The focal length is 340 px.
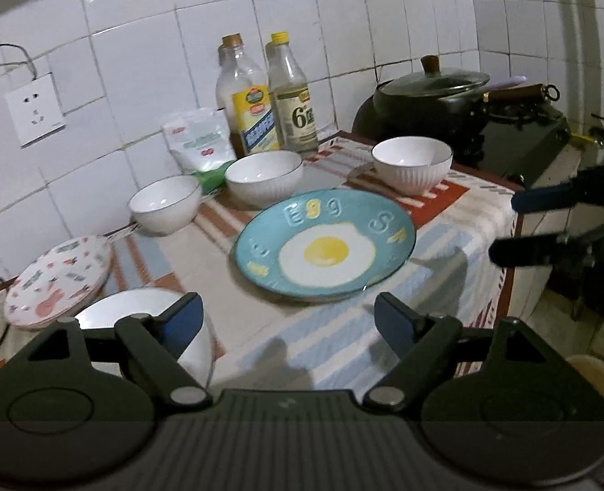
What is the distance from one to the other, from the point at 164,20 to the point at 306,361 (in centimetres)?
54.1

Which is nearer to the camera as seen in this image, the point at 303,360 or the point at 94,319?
the point at 303,360

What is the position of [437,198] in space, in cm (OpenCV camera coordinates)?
(19.3, -6.4, 44.9)

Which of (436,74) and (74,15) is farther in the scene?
(436,74)

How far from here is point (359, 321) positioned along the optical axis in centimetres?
30.3

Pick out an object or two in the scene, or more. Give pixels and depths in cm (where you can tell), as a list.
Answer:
- white plate (137,306)
- striped cloth (327,347): 28.5 cm

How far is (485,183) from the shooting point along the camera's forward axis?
0.460 m

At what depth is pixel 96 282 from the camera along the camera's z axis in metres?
0.373

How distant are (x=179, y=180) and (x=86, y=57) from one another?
0.262m

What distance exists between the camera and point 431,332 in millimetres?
92

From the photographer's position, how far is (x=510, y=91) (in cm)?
44.9

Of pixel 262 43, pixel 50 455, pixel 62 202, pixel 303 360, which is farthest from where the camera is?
pixel 262 43

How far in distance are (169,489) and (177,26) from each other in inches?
23.74

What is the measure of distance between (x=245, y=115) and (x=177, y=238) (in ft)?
0.764

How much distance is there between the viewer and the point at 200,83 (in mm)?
522

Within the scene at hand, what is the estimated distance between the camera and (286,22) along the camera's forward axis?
21.97 inches

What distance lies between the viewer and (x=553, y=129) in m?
0.710

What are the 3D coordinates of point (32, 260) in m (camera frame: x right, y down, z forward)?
(-0.468, 0.037, 0.453)
